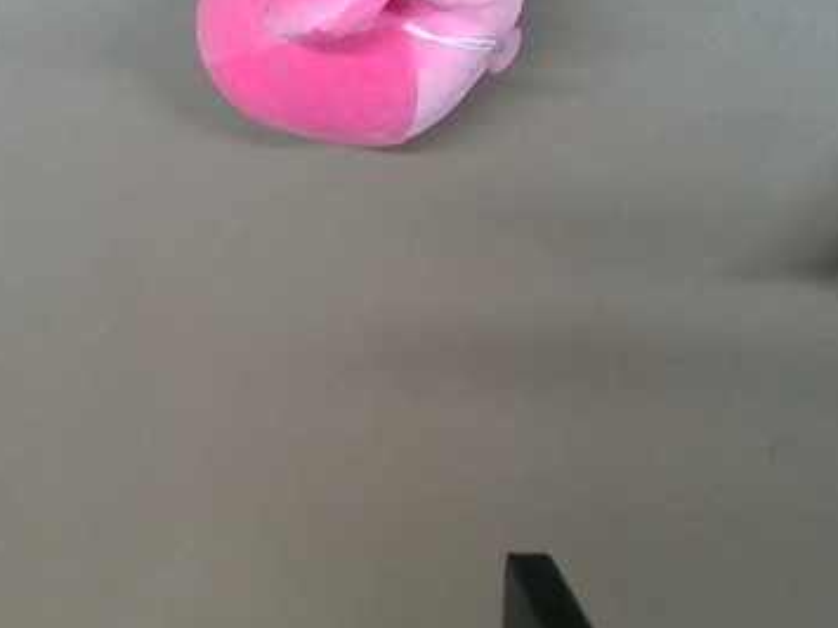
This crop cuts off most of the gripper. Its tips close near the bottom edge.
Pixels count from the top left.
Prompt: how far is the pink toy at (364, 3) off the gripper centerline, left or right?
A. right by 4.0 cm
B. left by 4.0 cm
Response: A

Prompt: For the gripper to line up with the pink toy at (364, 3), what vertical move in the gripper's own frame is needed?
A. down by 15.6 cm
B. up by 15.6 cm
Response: B

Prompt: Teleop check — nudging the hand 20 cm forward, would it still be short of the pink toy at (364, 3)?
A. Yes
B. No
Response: A

